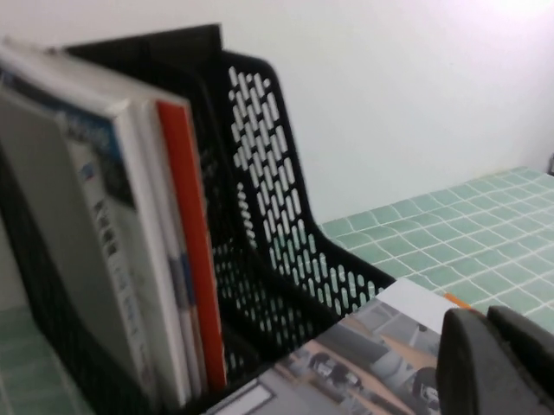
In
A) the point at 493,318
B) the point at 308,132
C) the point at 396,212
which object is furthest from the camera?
the point at 396,212

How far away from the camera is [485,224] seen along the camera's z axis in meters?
0.842

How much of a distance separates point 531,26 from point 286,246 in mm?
629

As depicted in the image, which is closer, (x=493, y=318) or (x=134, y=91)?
(x=493, y=318)

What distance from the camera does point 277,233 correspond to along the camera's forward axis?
59.0cm

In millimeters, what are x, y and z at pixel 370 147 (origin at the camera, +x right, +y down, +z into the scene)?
(139, -98, 793)

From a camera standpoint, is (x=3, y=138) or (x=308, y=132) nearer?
(x=3, y=138)

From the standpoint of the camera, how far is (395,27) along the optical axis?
714 mm

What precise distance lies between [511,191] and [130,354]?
84.2 centimetres

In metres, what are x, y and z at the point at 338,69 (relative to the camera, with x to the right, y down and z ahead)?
(0.077, -0.187, 0.688)

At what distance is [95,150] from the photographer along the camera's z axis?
252 mm

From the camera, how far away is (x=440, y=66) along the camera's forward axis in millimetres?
805

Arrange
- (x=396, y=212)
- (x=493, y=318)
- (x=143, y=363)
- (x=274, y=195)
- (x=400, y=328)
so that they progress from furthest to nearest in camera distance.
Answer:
(x=396, y=212) → (x=274, y=195) → (x=400, y=328) → (x=143, y=363) → (x=493, y=318)

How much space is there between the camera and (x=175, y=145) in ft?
0.855

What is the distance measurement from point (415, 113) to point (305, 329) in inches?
18.66

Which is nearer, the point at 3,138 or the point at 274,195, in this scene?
the point at 3,138

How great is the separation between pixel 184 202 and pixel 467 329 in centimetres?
20.0

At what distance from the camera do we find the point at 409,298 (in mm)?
411

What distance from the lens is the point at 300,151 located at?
0.712 m

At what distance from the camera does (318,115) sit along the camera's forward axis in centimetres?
70.4

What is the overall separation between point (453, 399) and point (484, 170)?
0.981 meters

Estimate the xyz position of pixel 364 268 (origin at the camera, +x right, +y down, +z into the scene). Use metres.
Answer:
(0.081, 0.053, 0.494)

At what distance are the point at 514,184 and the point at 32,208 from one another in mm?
895
